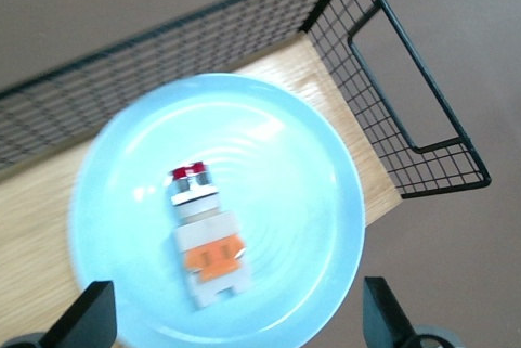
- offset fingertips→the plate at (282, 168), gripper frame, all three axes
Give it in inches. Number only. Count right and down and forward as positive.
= (0.8, -0.8, 5.7)
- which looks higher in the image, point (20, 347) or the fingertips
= the fingertips
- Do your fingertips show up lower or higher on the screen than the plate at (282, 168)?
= lower
